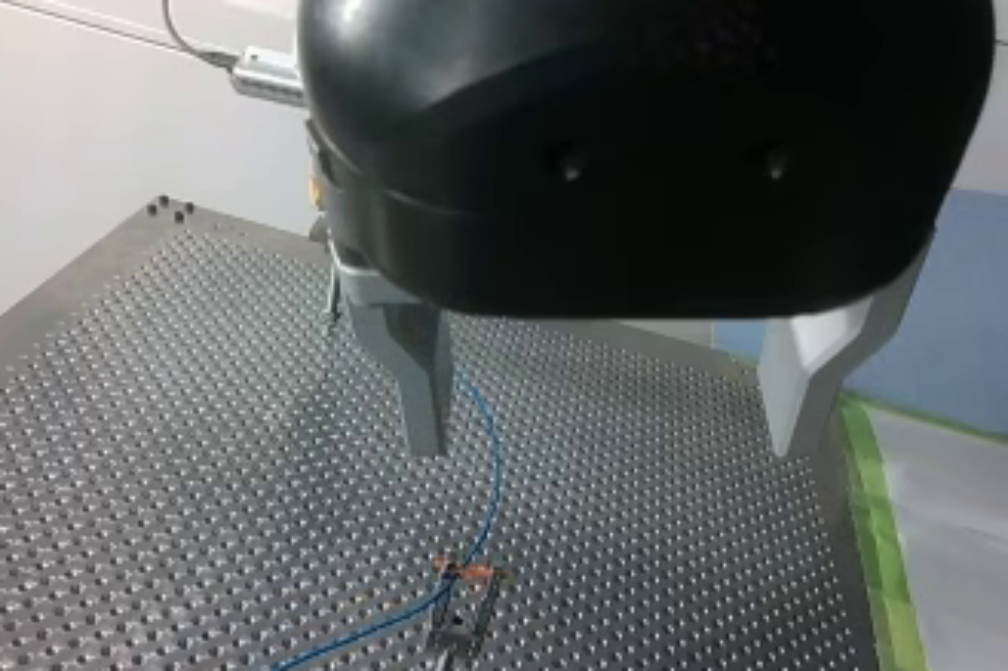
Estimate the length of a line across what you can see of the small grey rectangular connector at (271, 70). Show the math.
True size ≈ 3.6 cm
Endpoints: (265, 100), (276, 52)
Size in the image = sqrt((276 - 265)^2 + (100 - 52)^2) = 49 px
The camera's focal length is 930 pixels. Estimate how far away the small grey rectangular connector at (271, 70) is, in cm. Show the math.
Depth = focal length * true size / size in the image = 930 * 3.6 / 49 = 68.3 cm
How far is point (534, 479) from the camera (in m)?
0.819
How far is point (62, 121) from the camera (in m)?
1.536
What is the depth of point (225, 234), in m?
1.051
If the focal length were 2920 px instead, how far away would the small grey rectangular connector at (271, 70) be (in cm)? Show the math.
Depth = focal length * true size / size in the image = 2920 * 3.6 / 49 = 214.5 cm
